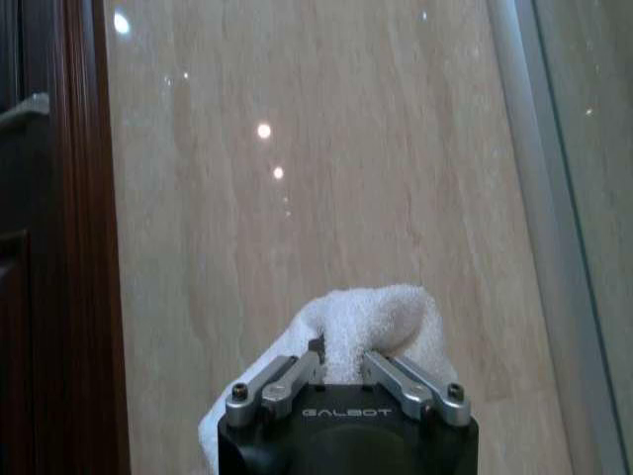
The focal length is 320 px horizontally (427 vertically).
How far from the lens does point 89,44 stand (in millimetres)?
399

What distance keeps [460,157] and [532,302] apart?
160 mm

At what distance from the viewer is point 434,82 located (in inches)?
16.81

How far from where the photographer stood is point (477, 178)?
41.2 cm

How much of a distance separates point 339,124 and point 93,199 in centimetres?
30.6

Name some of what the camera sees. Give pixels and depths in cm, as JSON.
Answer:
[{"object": "towel", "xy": [375, 318], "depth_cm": 18.7}]

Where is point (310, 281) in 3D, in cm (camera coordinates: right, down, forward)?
(-1.2, 3.9, 39.5)

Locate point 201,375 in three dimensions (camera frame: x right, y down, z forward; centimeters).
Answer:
(-14.1, 12.3, 38.2)

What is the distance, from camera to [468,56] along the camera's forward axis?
43.2cm

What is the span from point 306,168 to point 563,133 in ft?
0.986

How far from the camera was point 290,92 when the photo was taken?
42.2 centimetres

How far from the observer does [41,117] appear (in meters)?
0.465

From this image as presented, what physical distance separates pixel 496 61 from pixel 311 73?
249mm

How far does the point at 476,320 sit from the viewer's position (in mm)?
391

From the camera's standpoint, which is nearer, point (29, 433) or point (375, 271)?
point (375, 271)

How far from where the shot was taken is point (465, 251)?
0.401 metres
